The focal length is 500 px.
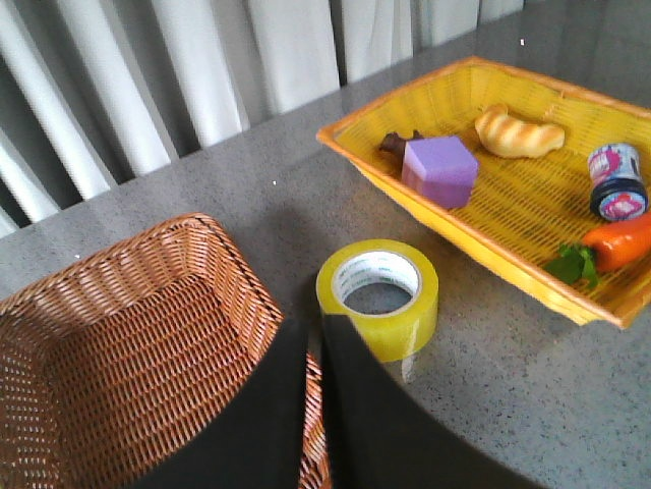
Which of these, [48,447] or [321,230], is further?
[321,230]

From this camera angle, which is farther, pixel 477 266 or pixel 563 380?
pixel 477 266

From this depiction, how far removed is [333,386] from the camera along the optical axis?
8.7 centimetres

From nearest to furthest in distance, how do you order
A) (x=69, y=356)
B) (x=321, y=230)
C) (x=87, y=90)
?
(x=69, y=356) < (x=321, y=230) < (x=87, y=90)

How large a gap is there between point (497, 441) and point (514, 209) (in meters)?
0.251

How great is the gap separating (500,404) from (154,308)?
0.339 m

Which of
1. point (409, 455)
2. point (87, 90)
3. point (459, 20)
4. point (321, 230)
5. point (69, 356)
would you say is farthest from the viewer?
point (459, 20)

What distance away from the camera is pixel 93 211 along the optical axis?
0.666 meters

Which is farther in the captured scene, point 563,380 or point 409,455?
point 563,380

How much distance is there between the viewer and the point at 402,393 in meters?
0.079

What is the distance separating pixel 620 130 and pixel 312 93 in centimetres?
42.6

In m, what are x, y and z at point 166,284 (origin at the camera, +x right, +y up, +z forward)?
(-0.170, -0.067, 0.532)

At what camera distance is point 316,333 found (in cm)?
47.4

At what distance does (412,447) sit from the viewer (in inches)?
2.57

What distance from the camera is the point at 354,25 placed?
733 millimetres

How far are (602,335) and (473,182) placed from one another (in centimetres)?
18.8

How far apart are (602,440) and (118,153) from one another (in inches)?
25.22

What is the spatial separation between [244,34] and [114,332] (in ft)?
1.356

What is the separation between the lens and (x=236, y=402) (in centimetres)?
7.7

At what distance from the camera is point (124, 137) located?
0.667 metres

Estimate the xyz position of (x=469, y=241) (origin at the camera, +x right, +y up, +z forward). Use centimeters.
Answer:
(13.2, -1.8, 46.0)

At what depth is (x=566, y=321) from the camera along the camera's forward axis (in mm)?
434

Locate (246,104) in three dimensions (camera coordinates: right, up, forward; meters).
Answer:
(-0.117, 0.173, 0.738)
